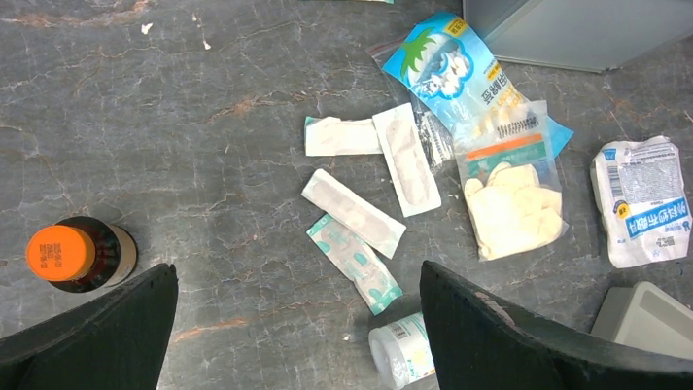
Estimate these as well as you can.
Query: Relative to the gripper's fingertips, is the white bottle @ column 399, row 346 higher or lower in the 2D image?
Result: lower
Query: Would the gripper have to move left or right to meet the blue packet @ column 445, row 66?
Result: right
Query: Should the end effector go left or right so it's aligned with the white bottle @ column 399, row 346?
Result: right
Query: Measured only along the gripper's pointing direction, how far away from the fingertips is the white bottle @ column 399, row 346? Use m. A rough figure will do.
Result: 0.04 meters
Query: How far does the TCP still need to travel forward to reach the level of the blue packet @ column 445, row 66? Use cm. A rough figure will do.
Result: 23 centimeters
